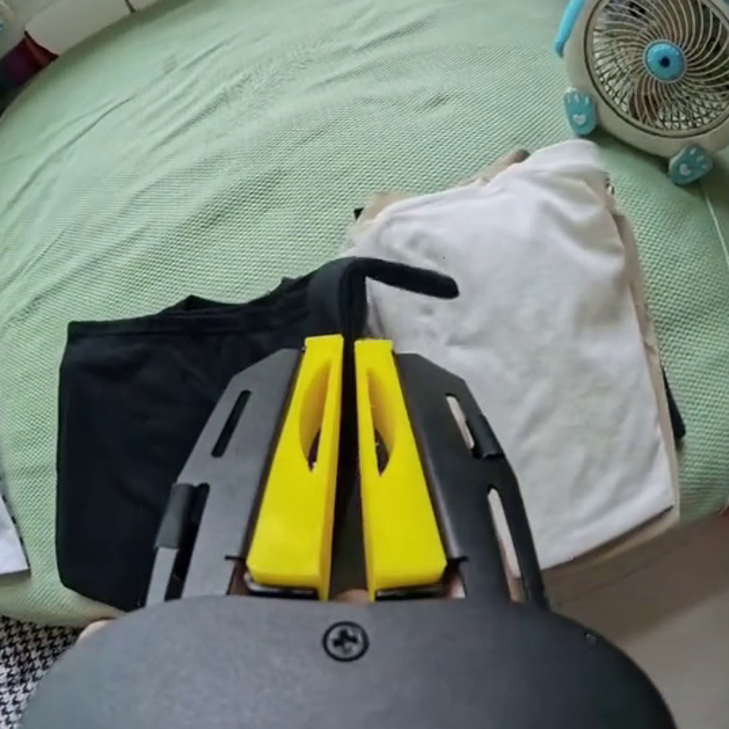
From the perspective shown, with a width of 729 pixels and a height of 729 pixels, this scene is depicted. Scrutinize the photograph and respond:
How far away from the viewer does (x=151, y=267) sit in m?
0.42

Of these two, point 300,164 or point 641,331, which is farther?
point 300,164

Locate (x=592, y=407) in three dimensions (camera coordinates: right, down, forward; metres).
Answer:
(0.157, 0.030, 0.233)

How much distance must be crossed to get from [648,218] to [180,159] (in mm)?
626

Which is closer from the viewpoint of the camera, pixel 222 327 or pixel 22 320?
pixel 222 327

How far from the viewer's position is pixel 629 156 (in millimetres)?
368

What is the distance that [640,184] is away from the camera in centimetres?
35.6

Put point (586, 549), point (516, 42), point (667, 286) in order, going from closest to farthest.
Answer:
1. point (586, 549)
2. point (667, 286)
3. point (516, 42)

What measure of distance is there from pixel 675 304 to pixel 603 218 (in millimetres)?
184

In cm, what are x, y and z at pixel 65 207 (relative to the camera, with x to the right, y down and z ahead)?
(-51.0, -26.2, 49.1)

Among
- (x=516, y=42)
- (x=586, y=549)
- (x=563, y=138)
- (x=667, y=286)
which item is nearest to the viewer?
(x=586, y=549)

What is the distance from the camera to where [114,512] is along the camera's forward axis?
13.94 inches

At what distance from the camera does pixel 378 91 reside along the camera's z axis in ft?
1.47

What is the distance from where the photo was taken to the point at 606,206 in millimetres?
234

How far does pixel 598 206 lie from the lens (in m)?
0.23

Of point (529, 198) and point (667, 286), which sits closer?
point (529, 198)

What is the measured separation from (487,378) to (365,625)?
0.21 meters

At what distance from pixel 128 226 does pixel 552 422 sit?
1.811ft

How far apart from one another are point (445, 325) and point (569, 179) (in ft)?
0.48

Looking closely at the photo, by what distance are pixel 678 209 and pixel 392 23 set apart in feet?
1.80

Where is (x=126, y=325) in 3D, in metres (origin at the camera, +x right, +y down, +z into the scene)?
(-0.290, -0.045, 0.406)

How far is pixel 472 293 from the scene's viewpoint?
246mm

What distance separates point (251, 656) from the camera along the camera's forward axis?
43mm
